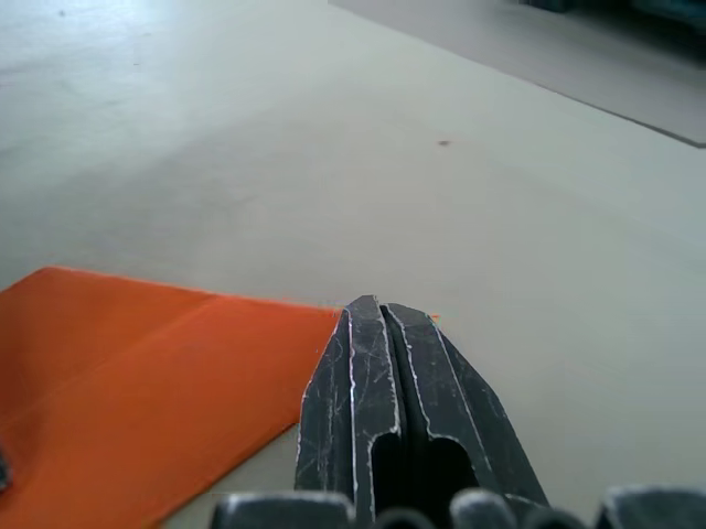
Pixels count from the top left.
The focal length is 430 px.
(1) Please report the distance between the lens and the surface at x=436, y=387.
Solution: 65 mm
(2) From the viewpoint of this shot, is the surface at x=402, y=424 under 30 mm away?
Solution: nope
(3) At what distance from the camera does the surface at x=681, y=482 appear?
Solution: 86 mm
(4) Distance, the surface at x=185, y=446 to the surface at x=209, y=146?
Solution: 108 mm
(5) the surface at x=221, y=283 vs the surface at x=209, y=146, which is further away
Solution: the surface at x=209, y=146
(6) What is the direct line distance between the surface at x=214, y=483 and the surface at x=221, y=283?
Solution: 51 mm
